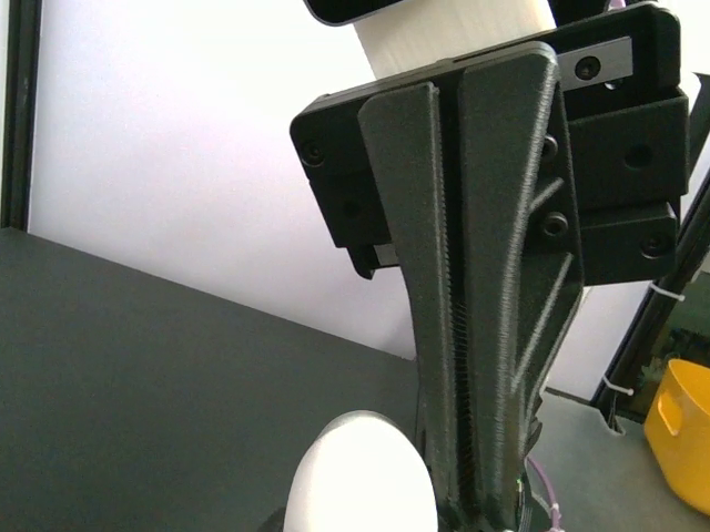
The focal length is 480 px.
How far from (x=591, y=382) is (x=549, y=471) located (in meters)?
0.236

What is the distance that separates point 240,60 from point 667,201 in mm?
660

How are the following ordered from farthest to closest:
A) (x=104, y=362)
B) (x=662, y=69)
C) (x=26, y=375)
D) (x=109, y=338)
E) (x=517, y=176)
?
(x=109, y=338)
(x=104, y=362)
(x=26, y=375)
(x=662, y=69)
(x=517, y=176)

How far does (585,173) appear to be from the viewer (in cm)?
13.1

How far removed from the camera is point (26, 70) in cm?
72.2

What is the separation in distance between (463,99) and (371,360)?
609 millimetres

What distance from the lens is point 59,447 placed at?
0.402m

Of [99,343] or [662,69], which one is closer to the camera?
[662,69]

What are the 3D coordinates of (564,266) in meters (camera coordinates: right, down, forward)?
(0.051, 0.000, 0.117)

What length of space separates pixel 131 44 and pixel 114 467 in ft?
1.926

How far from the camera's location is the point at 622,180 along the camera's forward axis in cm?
13.0

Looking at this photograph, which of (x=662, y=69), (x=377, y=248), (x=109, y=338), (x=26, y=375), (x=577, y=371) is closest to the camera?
(x=662, y=69)

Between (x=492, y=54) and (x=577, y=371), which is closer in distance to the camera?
(x=492, y=54)

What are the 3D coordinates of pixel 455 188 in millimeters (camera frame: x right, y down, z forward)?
(22, -17, 107)

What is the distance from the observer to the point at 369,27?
132 millimetres

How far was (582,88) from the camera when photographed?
0.124 m

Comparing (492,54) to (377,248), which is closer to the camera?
(492,54)

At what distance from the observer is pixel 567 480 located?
0.548 m

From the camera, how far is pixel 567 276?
0.120 m

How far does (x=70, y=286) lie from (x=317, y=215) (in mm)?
355

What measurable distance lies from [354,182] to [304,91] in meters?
0.572

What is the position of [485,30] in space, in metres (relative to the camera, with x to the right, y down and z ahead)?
(0.032, -0.058, 0.118)

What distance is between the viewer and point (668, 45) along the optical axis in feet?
0.383
